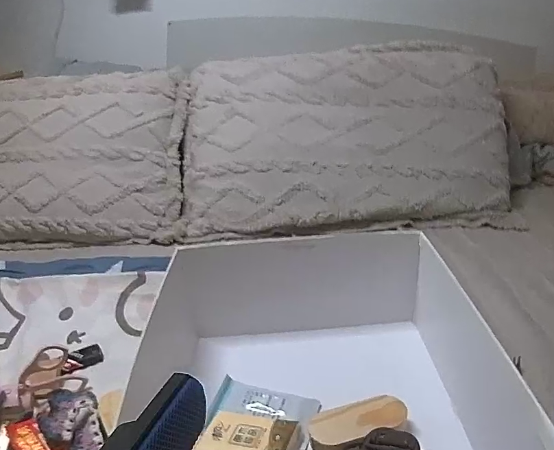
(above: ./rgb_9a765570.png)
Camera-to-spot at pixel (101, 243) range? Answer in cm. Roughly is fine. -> Close to 74 cm.
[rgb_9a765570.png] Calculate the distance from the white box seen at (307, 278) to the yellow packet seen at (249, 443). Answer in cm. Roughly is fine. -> Looks like 20 cm.
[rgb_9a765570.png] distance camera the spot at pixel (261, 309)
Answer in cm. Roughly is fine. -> The camera is 45 cm from the spot at pixel (261, 309).
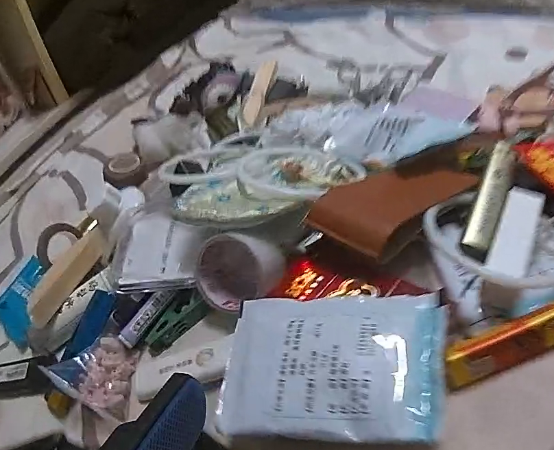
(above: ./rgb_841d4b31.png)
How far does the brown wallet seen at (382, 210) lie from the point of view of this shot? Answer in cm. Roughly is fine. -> Its depth is about 20 cm.
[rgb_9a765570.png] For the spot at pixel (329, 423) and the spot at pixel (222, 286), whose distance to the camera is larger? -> The spot at pixel (222, 286) is further away.
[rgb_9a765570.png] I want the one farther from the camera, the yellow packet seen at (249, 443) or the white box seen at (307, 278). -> The white box is the farther one.
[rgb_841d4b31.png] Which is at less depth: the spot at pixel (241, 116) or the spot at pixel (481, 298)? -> The spot at pixel (481, 298).
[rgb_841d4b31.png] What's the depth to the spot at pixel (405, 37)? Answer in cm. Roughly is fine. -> About 46 cm.
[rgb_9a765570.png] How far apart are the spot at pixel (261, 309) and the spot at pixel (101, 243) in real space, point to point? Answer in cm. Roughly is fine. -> ~43 cm
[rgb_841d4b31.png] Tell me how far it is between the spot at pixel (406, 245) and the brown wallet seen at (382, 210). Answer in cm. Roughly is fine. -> My estimate is 3 cm.
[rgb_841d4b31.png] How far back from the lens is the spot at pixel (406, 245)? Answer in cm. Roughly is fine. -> It's roughly 22 cm from the lens.
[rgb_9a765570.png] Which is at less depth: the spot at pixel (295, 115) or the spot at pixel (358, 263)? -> The spot at pixel (358, 263) is the nearer one.
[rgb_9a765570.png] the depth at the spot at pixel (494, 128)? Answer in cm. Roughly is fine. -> It's roughly 77 cm from the lens.
